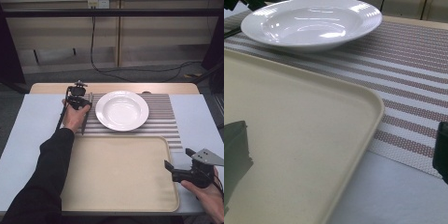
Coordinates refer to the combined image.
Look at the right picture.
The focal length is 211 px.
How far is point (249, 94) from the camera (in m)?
0.230
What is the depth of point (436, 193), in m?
0.142
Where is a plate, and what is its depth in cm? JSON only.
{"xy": [310, 22], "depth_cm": 36.9}
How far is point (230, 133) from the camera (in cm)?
7.9
